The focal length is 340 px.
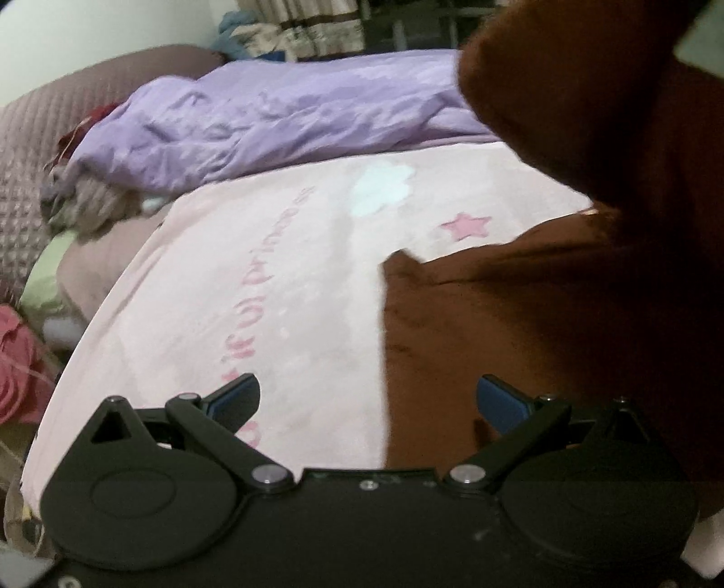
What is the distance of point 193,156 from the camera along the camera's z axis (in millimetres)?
572

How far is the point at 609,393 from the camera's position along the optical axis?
0.17 m

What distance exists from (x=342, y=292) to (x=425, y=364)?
12.1 cm

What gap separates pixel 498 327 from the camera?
0.750 ft

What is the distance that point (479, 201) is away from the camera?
38.5cm

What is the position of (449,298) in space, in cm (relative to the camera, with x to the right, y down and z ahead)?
(5.7, 0.2, 25.4)

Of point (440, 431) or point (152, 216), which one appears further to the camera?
point (152, 216)

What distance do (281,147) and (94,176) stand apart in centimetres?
45.6

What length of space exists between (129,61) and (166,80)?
0.66m

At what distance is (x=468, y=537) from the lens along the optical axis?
43mm

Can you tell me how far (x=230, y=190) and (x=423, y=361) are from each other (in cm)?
46.4

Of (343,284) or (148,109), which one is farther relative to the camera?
(148,109)

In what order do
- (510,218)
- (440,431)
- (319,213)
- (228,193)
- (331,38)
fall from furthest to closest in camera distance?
(331,38) → (228,193) → (319,213) → (510,218) → (440,431)

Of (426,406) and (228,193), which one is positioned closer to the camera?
(426,406)

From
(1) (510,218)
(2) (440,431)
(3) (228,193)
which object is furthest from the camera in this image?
(3) (228,193)

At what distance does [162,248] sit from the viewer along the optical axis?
17.05 inches

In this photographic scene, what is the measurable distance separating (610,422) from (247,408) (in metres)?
0.12

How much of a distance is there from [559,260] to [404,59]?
1447mm

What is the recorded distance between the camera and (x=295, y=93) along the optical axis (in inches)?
26.95

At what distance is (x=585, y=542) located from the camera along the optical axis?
0.04 m

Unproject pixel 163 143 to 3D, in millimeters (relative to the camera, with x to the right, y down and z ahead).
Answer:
(-469, -340, 598)

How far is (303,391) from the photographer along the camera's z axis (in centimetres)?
23.9

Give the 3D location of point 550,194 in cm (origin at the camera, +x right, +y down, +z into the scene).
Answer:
(22.4, -12.9, 37.8)
